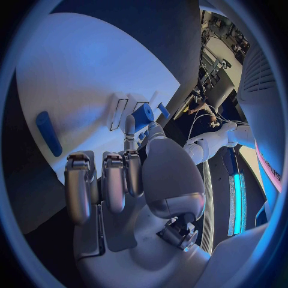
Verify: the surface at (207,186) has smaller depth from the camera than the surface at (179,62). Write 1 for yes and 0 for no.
0
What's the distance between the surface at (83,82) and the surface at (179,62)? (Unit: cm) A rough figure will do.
22
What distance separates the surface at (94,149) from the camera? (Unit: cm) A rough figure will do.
16
